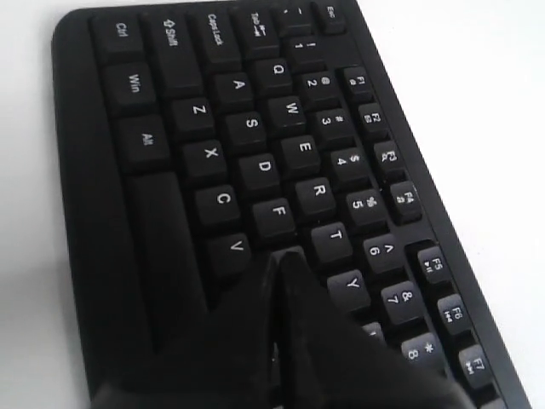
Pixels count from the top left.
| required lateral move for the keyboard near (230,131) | left |
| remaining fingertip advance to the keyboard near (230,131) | 6.2 cm |
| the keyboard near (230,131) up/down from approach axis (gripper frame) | up by 3.7 cm |
